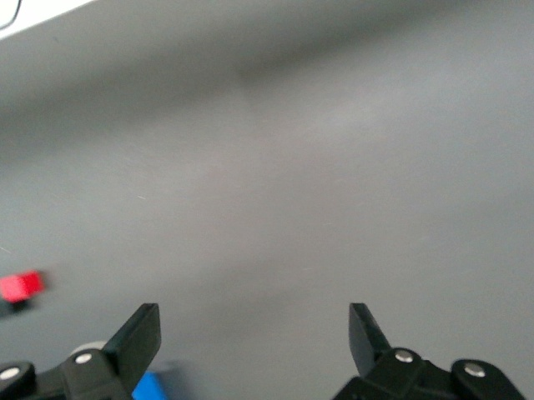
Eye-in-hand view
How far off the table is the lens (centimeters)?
50.5 centimetres.
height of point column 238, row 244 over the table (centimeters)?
0.0 centimetres.
